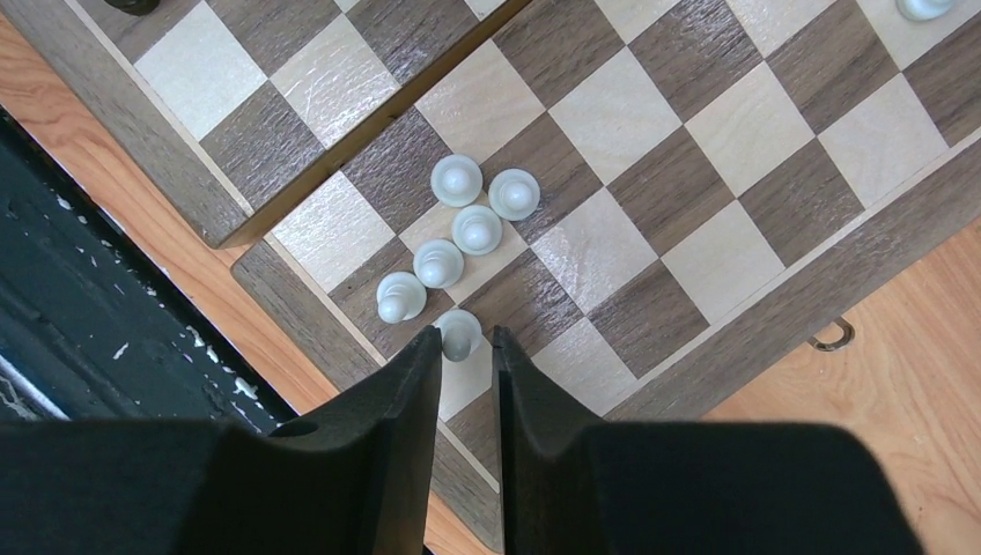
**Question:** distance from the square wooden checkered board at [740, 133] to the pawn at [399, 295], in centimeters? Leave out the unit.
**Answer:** 12

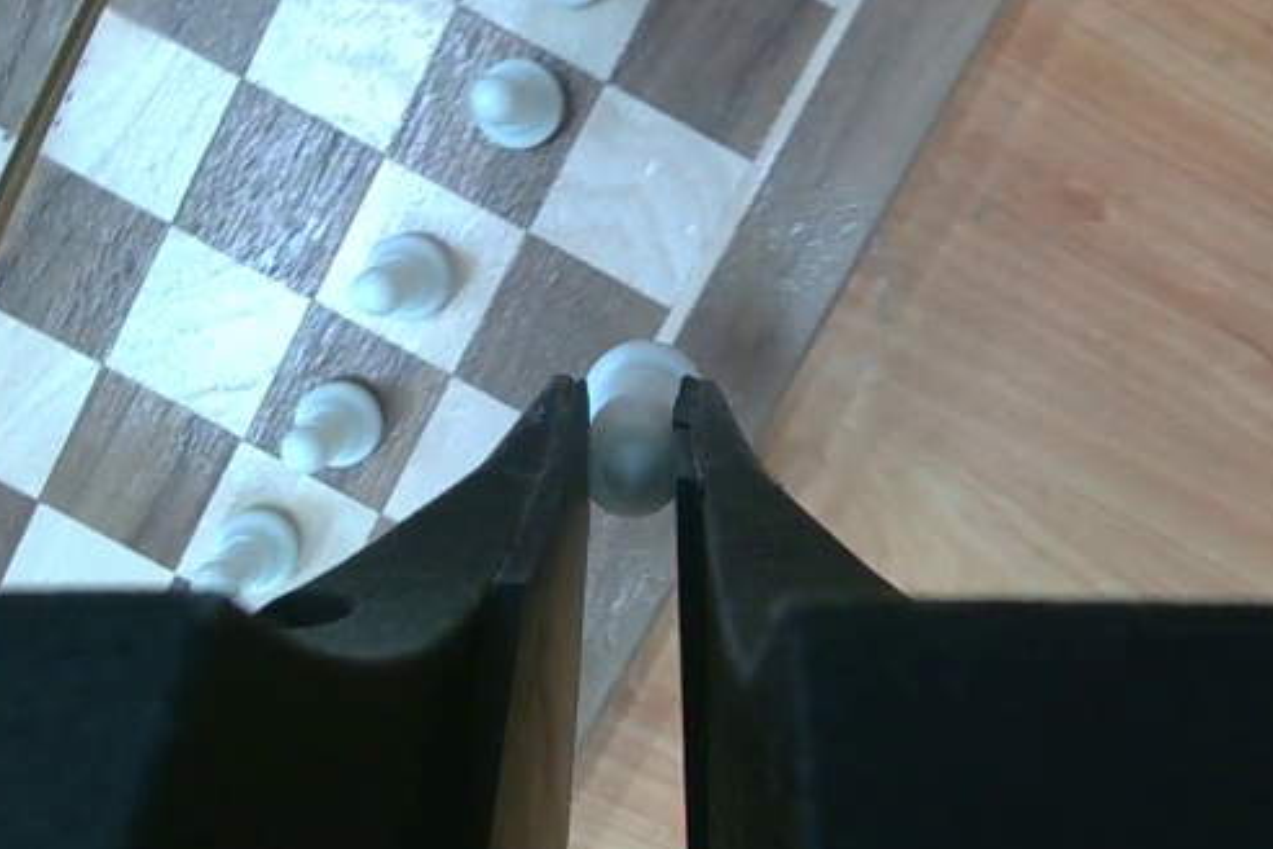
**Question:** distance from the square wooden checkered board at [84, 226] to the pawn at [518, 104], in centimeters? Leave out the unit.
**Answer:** 9

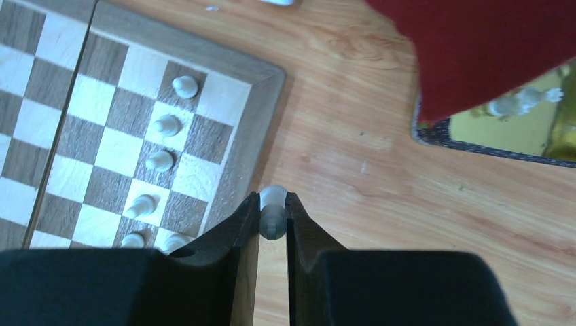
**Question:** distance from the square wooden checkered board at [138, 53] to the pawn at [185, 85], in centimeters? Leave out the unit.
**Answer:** 4

